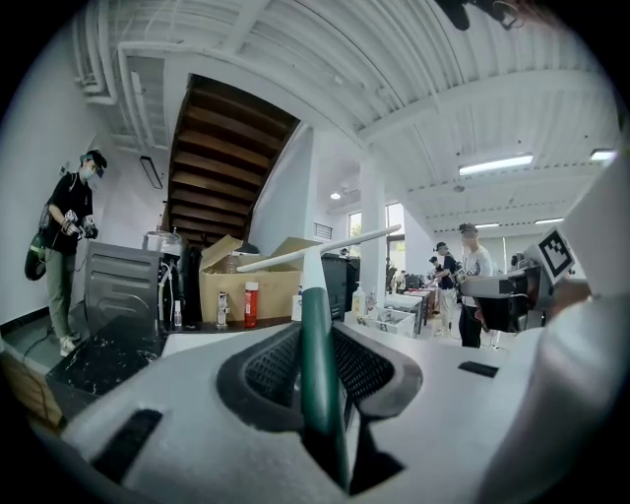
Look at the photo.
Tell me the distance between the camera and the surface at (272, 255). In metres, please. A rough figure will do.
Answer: approx. 1.3 m
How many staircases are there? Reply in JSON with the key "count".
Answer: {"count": 1}
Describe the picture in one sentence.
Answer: A fisheye view of a white-walled workshop shows a green-handled tool with a pale crosspiece held upright in a gripper, with a cardboard box, a wooden staircase and several people behind it.
